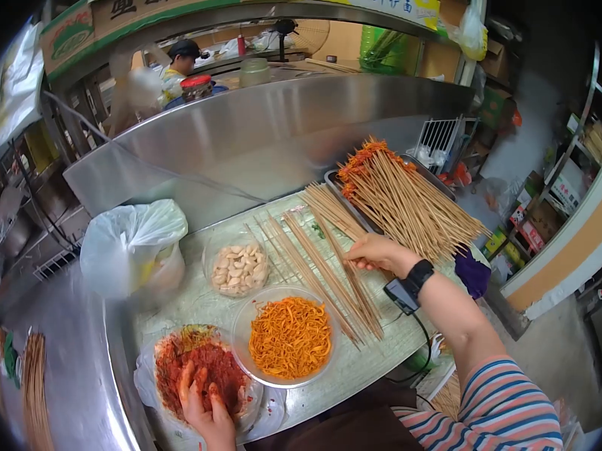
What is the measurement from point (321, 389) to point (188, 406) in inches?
9.80

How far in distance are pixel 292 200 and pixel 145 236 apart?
422 millimetres

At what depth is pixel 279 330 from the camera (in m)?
0.357

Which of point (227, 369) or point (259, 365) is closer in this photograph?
point (259, 365)

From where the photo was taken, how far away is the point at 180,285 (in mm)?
502

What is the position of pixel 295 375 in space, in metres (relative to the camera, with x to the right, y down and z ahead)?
(-0.009, 0.237, 0.313)

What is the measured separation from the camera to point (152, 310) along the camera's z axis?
18.21 inches

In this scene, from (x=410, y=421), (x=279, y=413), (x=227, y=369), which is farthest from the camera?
(x=227, y=369)

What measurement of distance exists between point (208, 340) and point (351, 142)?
72.6cm

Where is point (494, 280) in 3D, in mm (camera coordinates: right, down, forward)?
(1190, 322, 1023)

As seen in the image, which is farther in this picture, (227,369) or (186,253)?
(186,253)

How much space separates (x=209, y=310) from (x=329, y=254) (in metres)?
0.316

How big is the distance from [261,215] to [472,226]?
1.974ft

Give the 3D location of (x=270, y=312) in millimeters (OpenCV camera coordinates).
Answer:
(-54, 151, 382)

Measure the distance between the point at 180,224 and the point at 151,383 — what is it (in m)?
0.351

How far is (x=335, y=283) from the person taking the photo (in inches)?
20.16

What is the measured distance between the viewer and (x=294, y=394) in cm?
35.5

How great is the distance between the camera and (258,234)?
600 millimetres

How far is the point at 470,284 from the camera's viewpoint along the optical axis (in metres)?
0.480

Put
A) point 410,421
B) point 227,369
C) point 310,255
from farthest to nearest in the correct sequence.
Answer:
point 310,255 > point 227,369 > point 410,421

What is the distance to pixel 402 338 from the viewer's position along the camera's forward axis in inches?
16.58

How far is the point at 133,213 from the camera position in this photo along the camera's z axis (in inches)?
16.04
